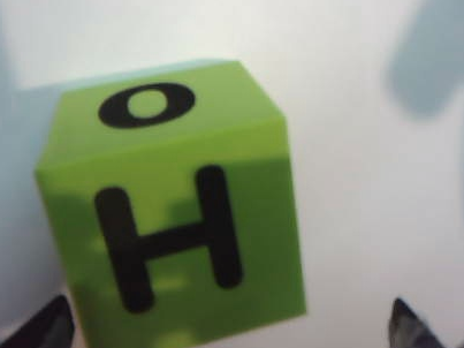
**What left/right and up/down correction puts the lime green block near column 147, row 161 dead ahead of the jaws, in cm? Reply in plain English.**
You point straight at the lime green block near column 147, row 161 after moving 1.7 centimeters to the left and 1.9 centimeters up.

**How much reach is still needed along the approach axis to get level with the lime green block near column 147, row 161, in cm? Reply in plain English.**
The axial distance from the jaws to the lime green block near column 147, row 161 is 2.2 centimeters.

